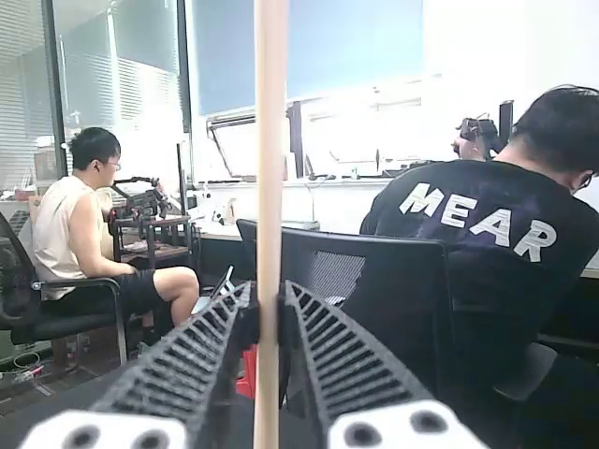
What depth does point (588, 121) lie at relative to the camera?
791mm

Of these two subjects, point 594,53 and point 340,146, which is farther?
point 340,146

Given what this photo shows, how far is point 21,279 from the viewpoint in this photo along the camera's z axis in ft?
5.284

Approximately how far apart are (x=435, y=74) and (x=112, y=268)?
1608 millimetres

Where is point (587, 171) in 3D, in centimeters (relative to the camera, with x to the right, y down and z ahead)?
(57.1, -9.3, 82.9)

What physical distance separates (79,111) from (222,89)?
884 millimetres

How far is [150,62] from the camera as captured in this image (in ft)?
9.379

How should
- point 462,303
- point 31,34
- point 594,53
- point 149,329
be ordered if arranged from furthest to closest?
1. point 31,34
2. point 149,329
3. point 594,53
4. point 462,303

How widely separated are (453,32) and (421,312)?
159.5 centimetres

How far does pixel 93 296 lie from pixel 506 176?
4.972ft

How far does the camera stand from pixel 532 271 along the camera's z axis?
2.446ft

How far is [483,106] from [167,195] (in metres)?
1.565

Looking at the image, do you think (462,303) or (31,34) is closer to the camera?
(462,303)

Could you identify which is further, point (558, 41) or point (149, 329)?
point (149, 329)

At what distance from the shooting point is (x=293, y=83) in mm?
2336

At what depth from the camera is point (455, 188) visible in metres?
0.839

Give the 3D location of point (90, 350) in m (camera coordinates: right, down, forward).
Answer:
(-0.974, 0.627, 2.040)

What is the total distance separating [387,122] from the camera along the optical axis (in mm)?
2067

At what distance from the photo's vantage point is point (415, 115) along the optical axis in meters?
1.973

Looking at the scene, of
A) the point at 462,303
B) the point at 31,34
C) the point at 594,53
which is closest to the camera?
the point at 462,303

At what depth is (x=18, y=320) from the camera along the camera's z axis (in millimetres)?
1555

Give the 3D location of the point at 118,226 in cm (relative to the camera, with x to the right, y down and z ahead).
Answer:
(-80.5, 3.5, 195.2)

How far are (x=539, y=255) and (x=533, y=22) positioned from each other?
1326 millimetres
